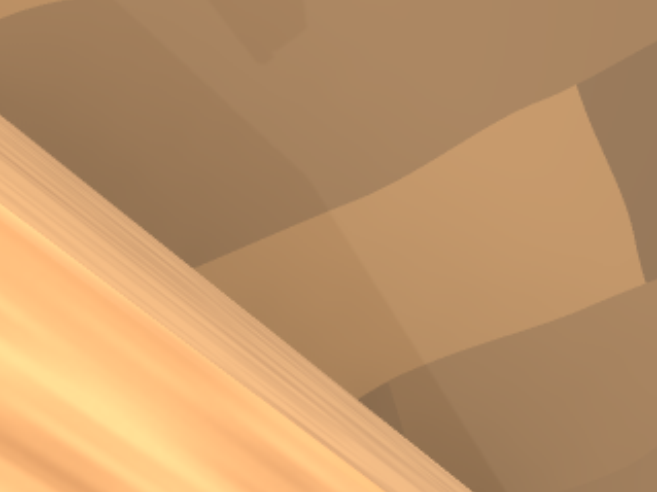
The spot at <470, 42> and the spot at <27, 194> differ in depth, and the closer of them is the spot at <27, 194>.
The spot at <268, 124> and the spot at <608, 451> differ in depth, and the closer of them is the spot at <268, 124>.
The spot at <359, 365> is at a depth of 10.7 centimetres.
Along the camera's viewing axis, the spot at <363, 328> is 10.5 centimetres out.
